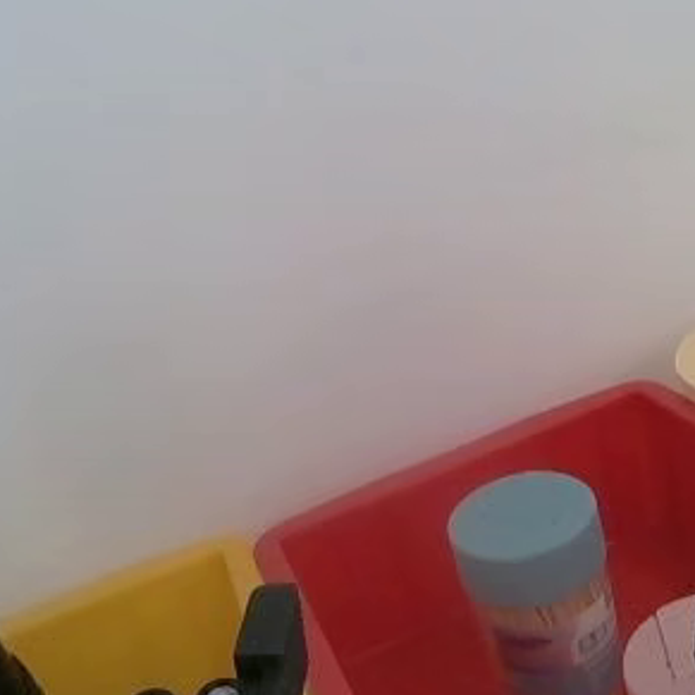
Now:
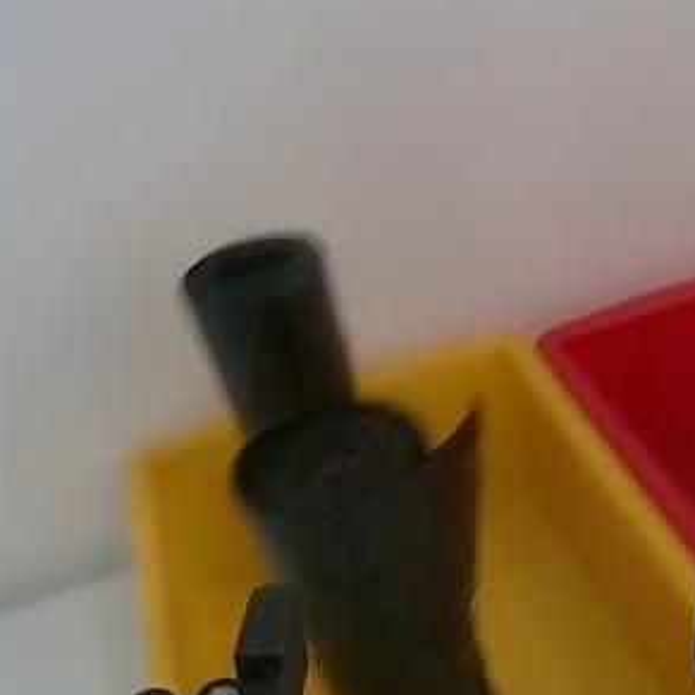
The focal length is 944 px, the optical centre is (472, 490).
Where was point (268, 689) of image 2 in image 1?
on the gripper
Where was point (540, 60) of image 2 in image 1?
[216, 240]
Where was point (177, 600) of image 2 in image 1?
out of view
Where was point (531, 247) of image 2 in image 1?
[252, 439]
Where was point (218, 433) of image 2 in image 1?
out of view
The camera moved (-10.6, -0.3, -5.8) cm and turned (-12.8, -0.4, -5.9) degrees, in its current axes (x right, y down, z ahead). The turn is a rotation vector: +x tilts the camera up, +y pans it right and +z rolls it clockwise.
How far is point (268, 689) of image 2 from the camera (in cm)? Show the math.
In image 1: it moves with the camera, so can't triangulate
Estimated depth ≈ 15.5 cm
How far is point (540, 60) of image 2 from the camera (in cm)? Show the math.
In image 1: (216, 240)
Lens distortion: small
With the camera's turn undone = (216, 240) rotated by (12.8, 0.4, 5.9) degrees = (240, -31)
Disparity in x = 240 − 540 = -300 px
Pixels from centre = 240 − 472 = -232 px
Depth = (focal length × move right − pixels from centre × move ahead) / disparity = (944 × (-10.6) − (-232) × (-5.8)) / (-300) = (-10006.4 − 1345.6) / (-300) = -11352 / (-300) = 37.8 cm
